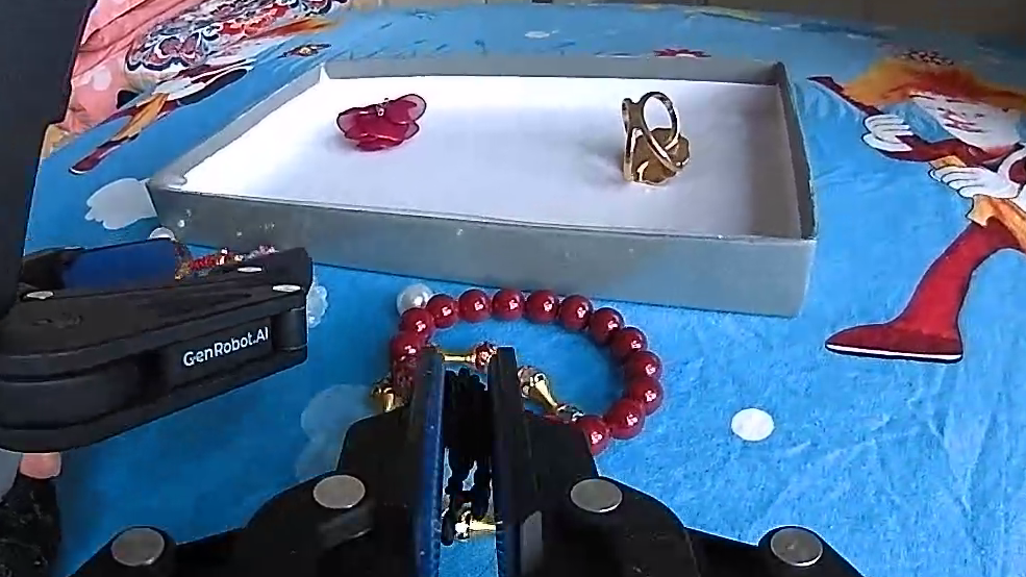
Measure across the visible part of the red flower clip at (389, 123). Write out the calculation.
Physical span: about 4.4 cm
Edge pixels: (344, 134), (419, 116)
Span in the image = sqrt((419 - 344)^2 + (134 - 116)^2) = 77 px
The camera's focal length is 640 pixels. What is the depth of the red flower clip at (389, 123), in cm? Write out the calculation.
Depth = focal length * physical span / span in the image = 640 * 4.4 / 77 = 36.6 cm
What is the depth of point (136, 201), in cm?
36.1
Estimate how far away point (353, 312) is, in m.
0.24
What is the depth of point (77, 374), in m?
0.10
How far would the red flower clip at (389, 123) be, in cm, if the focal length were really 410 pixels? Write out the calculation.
Depth = focal length * physical span / span in the image = 410 * 4.4 / 77 = 23.4 cm
